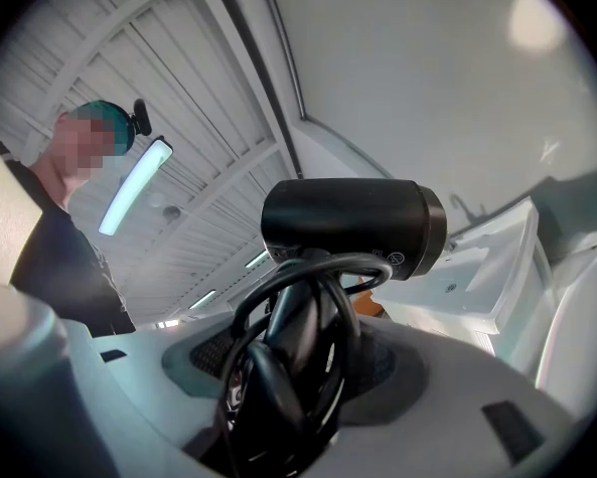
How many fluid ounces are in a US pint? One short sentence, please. There are 16 US fluid ounces in a US pint.
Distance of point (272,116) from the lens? 49.4 inches
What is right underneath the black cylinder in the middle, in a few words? Looped black cables
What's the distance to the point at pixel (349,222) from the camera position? 3.5 inches
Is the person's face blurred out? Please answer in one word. Yes
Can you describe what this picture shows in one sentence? It's a fisheye view looking up past a black cylindrical device and looped cables on a pale robot-like body, with a person in a dark top on the left and a white ribbed ceiling above.
